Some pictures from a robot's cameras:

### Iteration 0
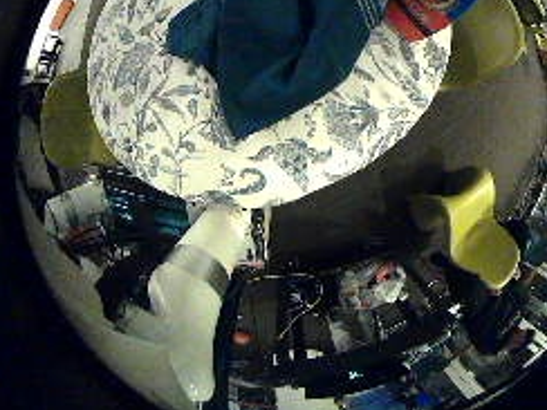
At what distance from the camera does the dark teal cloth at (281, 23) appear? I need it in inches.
3.9 inches
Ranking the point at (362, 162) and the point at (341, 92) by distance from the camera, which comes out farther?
The point at (362, 162)
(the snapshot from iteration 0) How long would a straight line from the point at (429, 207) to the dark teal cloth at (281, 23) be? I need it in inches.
51.8 inches

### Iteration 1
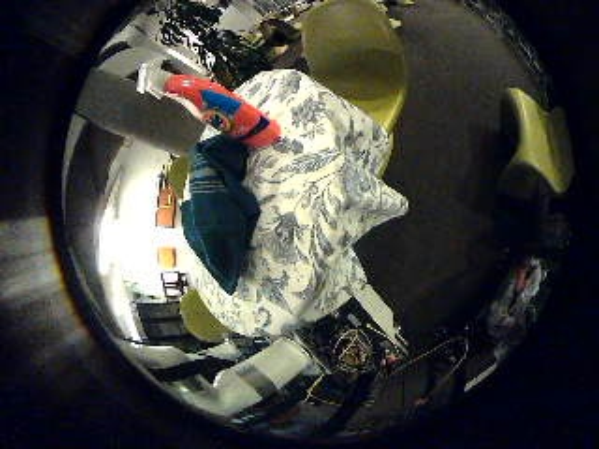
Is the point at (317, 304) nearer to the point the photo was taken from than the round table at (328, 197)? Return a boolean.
False
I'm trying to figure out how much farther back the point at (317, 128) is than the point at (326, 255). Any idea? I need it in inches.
1.5 inches
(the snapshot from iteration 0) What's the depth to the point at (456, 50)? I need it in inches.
7.1 inches
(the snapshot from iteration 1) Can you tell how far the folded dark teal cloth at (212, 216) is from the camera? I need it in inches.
7.3 inches
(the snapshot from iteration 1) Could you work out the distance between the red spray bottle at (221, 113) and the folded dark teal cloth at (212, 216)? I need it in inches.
6.2 inches
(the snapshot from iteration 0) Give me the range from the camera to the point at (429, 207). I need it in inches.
34.2 inches
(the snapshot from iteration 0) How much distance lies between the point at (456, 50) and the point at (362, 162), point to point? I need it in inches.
26.4 inches
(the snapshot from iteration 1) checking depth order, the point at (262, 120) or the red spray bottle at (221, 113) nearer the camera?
The red spray bottle at (221, 113)
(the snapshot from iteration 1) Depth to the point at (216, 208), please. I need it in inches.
7.5 inches
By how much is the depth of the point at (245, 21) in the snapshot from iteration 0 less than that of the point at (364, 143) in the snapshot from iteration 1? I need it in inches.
10.9 inches
